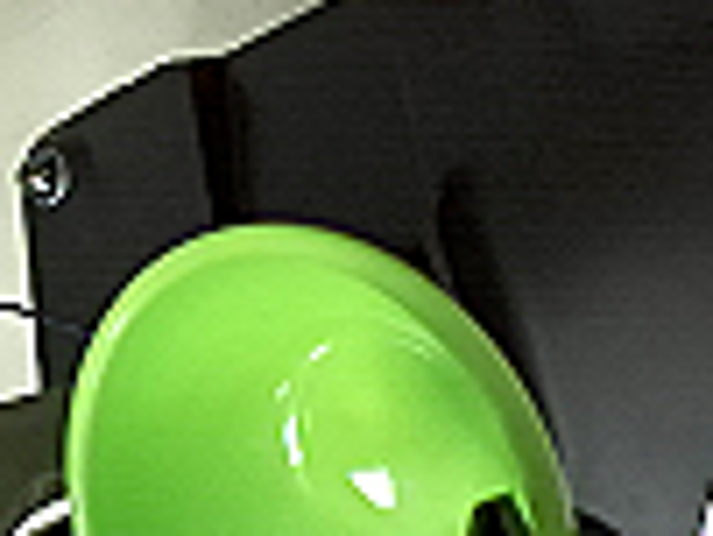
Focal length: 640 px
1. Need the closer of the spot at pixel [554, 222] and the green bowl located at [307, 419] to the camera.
the green bowl located at [307, 419]
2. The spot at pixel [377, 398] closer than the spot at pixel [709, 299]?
yes
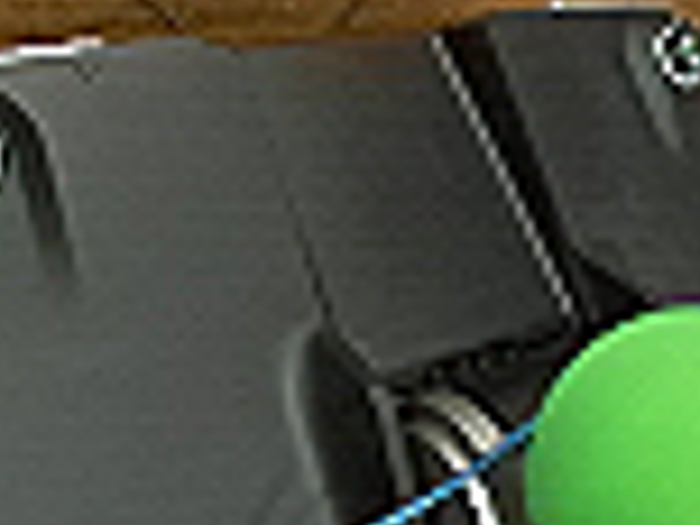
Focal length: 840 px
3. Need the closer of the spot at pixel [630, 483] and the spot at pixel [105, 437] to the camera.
the spot at pixel [630, 483]
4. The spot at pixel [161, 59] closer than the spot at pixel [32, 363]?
no
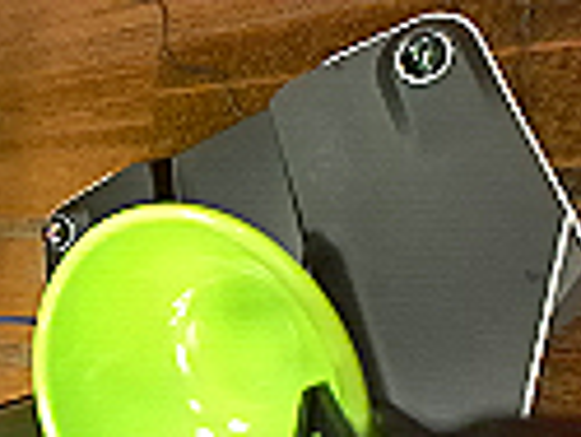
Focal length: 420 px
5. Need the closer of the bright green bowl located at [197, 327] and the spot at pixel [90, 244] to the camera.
the spot at pixel [90, 244]
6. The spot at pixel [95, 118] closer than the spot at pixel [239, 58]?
no
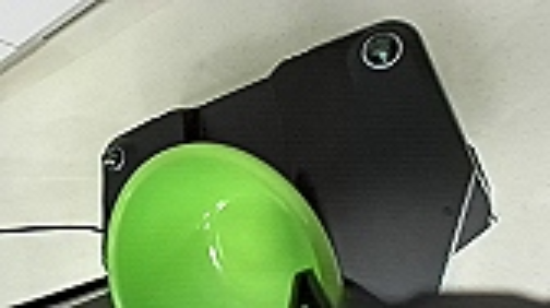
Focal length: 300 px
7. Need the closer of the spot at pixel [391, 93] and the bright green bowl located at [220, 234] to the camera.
the bright green bowl located at [220, 234]
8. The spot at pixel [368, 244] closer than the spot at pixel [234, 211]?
no
